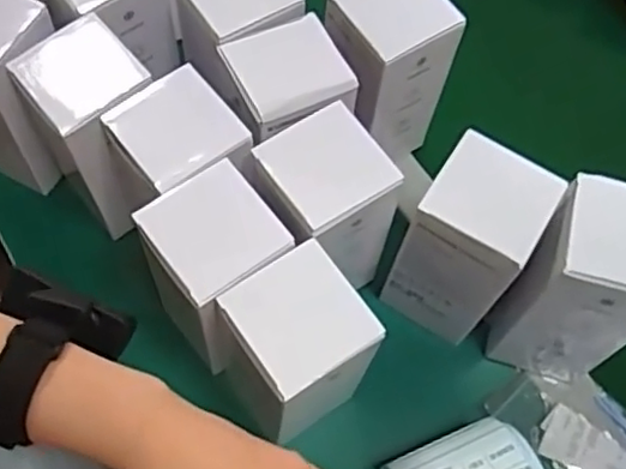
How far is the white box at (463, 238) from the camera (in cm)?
52.7
